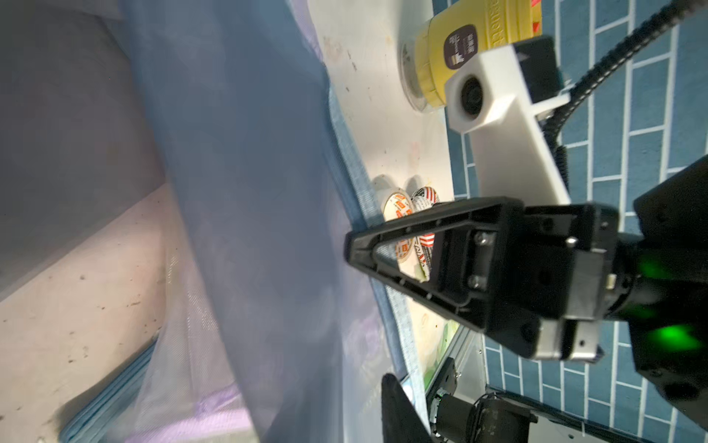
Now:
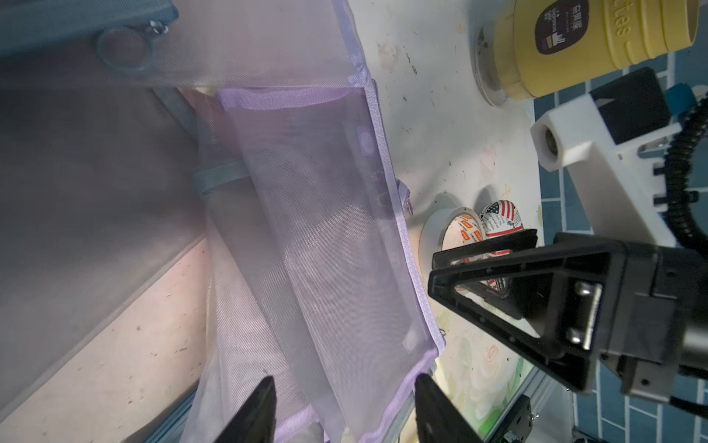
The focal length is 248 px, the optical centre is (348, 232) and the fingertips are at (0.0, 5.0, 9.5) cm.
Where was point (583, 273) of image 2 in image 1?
[483, 224]
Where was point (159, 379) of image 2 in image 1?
[107, 335]
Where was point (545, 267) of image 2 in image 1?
[455, 222]
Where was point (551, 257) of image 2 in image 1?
[460, 211]
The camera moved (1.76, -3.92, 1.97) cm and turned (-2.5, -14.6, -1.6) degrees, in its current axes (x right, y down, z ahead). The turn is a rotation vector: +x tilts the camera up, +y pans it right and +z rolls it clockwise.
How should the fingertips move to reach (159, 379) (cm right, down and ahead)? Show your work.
In image 1: (107, 335)
Lens distortion: small
Corrected for the turn = (107, 335) rotated by (2.5, 14.6, 1.6) degrees = (208, 301)
Shift in y = 301 − 379 = -78 px
Pixels from centre = 301 − 232 = 69 px
Depth = (focal length × move down − pixels from centre × move ahead) / shift = (248 × (-3.92) − 69 × 1.97) / (-78) = (-972.16 − 135.93) / (-78) = -1108.09 / (-78) = 14.2 cm
Right of the camera ≈ -10.9 cm
Down from the camera ≈ 7.9 cm
From the fingertips = (right, down, depth) − fingertips = (-10.9, 7.9, 14.2) − (0.0, 5.0, 9.5) = (-10.9, 2.9, 4.7) cm
Between the fingers? no
